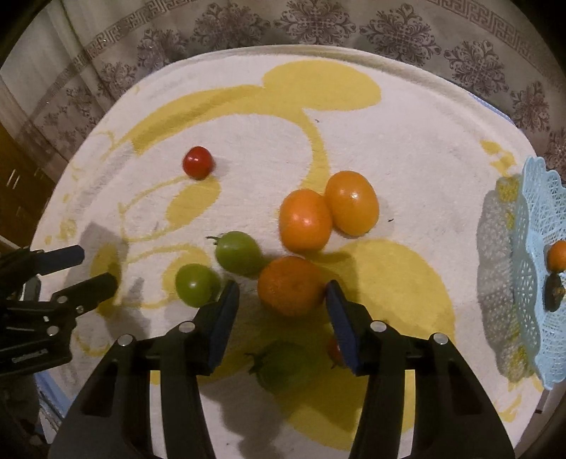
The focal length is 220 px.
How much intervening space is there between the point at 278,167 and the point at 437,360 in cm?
16.8

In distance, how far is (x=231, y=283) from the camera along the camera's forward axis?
0.11m

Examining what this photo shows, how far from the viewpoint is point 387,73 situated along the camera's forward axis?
218 mm

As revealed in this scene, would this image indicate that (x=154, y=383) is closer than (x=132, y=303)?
Yes

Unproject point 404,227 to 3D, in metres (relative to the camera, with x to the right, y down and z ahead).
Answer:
(0.090, -0.003, 0.142)

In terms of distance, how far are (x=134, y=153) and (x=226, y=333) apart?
23.9cm

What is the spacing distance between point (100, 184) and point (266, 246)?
0.23 meters

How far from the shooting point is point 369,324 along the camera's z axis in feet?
0.26

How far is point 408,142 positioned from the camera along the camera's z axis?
0.550 ft

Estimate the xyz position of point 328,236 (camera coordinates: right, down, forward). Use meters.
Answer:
(0.029, 0.003, 0.129)

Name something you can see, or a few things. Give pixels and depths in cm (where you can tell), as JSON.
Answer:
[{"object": "small red tomato", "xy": [197, 162], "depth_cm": 16.8}, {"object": "white towel", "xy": [407, 148], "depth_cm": 16.5}, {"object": "light blue basket", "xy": [538, 226]}, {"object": "rounder orange", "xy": [291, 285], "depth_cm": 11.3}]

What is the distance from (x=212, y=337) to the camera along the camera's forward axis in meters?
0.08

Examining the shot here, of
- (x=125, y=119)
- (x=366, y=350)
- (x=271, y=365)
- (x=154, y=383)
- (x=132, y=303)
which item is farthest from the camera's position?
(x=125, y=119)

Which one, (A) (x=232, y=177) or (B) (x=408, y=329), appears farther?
(A) (x=232, y=177)

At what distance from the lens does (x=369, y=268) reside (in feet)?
0.45

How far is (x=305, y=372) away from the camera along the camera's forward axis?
0.10 m

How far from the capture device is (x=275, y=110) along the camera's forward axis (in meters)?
0.20

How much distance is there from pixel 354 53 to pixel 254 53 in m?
0.16
